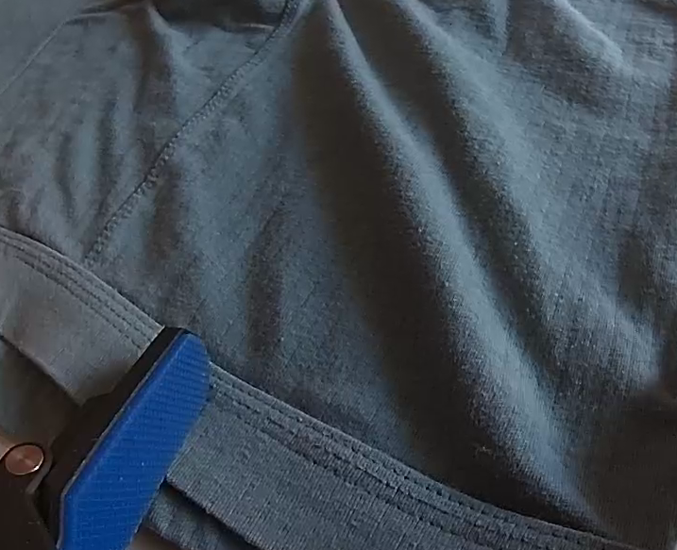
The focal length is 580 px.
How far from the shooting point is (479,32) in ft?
0.574

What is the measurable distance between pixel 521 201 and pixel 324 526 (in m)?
0.080

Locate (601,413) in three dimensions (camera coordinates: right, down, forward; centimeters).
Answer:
(4.6, 2.6, 10.1)

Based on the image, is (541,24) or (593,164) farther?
(541,24)

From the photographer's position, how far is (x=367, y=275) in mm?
127

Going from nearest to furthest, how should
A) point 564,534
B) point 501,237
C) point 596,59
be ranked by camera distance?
point 564,534, point 501,237, point 596,59

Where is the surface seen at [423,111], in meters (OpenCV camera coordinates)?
(0.021, -0.041, 0.151)

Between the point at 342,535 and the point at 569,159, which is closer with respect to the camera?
the point at 342,535

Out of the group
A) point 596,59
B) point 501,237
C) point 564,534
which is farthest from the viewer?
point 596,59

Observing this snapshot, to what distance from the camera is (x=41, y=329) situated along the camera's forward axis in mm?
130

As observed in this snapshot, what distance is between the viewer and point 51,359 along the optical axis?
125mm

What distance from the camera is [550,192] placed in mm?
133

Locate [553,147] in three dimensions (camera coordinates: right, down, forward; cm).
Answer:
(5.3, -3.1, 14.2)

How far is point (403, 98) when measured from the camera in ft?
0.512

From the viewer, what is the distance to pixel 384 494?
0.328ft

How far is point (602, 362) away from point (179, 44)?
167 mm

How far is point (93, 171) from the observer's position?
16.2cm

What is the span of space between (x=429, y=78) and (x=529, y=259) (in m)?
0.063

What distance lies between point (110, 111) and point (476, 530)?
0.156m

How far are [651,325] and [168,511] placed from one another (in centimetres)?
9.9

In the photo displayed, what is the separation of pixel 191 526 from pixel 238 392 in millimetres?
28

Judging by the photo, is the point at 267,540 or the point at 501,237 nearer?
the point at 267,540

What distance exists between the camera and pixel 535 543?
9.0 centimetres
